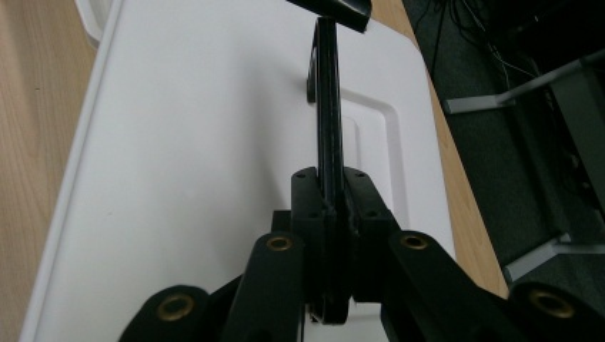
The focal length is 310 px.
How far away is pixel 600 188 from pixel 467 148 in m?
0.52

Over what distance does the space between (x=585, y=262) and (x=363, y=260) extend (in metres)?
2.06

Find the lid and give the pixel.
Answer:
[193, 143]

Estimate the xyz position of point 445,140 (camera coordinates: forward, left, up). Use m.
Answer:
(0.440, -0.205, 0.043)

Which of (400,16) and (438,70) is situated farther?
(438,70)

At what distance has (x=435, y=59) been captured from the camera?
1.40 metres

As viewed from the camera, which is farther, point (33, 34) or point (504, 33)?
point (504, 33)

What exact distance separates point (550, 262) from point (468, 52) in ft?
3.50

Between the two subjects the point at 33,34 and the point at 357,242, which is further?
the point at 33,34

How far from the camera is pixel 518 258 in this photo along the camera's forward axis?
4.443ft

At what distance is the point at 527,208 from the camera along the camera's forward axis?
1452mm

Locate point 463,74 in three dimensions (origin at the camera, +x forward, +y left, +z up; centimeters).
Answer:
(145.5, -75.9, 45.3)

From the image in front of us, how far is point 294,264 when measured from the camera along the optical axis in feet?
0.21

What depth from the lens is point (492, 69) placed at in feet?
5.10

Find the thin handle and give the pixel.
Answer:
[328,113]

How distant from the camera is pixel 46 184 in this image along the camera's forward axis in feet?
0.83

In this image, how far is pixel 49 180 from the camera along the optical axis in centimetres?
25.4

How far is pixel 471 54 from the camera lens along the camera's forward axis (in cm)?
150.9

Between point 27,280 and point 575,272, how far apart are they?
6.626 feet
